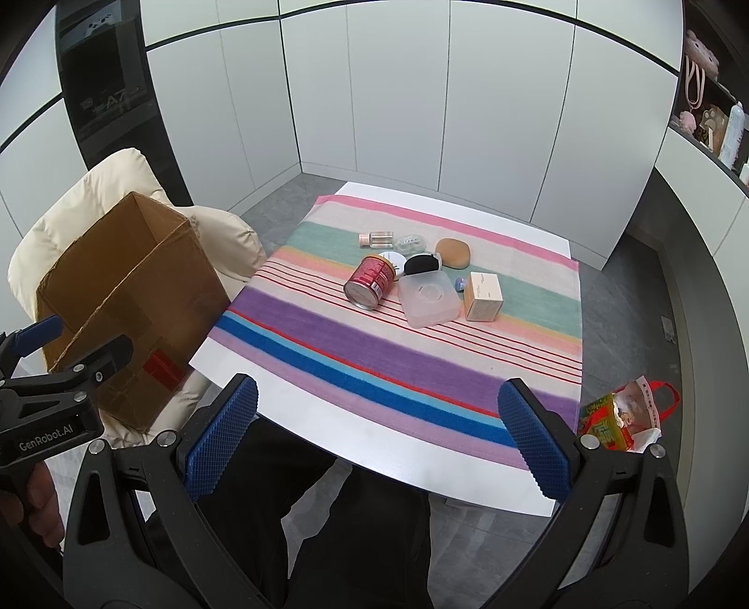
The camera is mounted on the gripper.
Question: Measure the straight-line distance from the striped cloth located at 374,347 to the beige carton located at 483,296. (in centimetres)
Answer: 16.4 centimetres

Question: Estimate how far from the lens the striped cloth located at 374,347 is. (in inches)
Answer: 15.3 inches

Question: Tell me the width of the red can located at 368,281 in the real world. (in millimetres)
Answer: 59 millimetres

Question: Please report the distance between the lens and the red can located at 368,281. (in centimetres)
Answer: 39.5 centimetres

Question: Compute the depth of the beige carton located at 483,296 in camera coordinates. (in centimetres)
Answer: 37.4 centimetres

